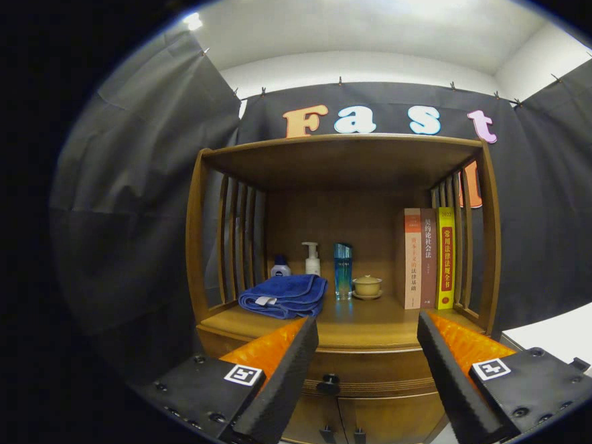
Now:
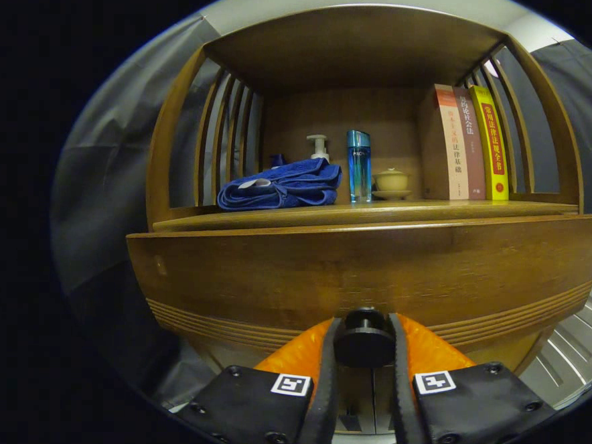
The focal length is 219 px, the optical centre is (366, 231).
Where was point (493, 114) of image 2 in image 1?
[451, 237]
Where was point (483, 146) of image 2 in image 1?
[437, 267]
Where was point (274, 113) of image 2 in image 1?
[275, 211]
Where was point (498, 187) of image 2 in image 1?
[444, 300]
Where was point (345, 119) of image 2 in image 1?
[333, 223]
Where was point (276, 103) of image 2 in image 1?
[277, 200]
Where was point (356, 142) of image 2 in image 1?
[341, 255]
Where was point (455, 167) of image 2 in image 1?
[411, 287]
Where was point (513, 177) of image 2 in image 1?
[459, 290]
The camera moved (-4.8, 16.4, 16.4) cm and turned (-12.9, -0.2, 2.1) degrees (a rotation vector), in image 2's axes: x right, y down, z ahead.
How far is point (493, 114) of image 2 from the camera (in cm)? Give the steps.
Same point in image 1: (451, 237)
Lens distortion: too large to triangulate
Estimated depth ~ 31.4 cm
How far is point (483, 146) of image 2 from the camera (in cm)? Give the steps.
Same point in image 1: (437, 267)
Lens distortion: too large to triangulate
Estimated depth ~ 34.6 cm
